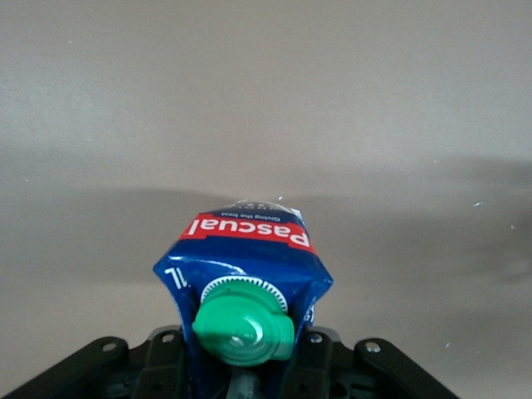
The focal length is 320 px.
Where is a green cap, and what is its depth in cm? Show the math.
Location: (243, 327)
Edge pixels: (202, 303), (291, 351)
Span in pixels = √((291 − 202)² + (351 − 303)²) = 101 px
Physical span ≈ 3.4 cm
Distance = focal length × physical span ÷ span in pixels = 320 × 3.4 ÷ 101 = 10.8 cm
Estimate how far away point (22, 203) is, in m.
0.32
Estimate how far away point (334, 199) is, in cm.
36.1
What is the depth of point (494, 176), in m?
0.38
